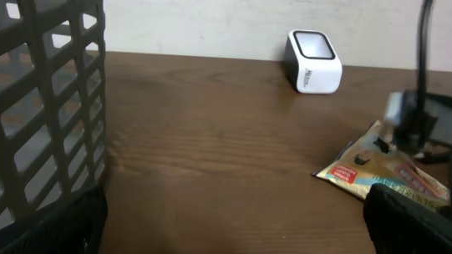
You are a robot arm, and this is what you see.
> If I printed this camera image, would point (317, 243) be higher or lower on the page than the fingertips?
Lower.
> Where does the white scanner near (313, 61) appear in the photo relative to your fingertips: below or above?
Above.
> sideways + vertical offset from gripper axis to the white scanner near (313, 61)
Right by 14.3 cm; down by 7.1 cm.
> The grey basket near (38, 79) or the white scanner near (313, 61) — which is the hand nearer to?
The grey basket.
